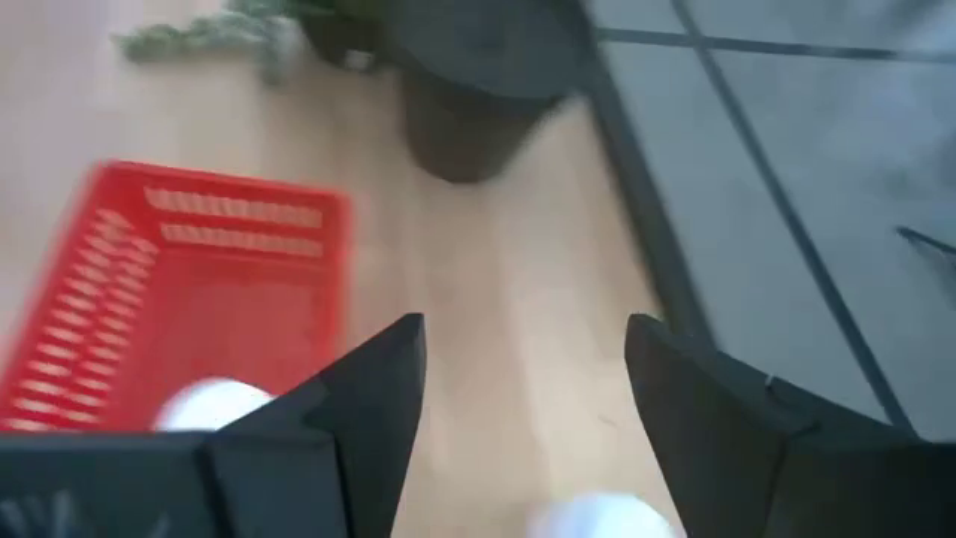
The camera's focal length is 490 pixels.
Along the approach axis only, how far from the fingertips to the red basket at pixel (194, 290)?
13.4 cm
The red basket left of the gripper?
yes
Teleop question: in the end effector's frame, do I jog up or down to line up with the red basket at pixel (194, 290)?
down
